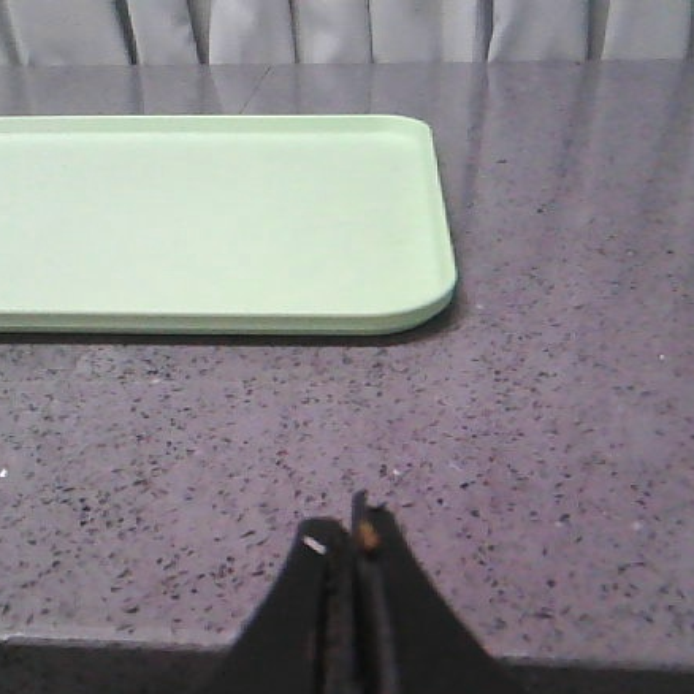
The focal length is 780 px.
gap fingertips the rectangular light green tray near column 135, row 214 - 30.7 centimeters.
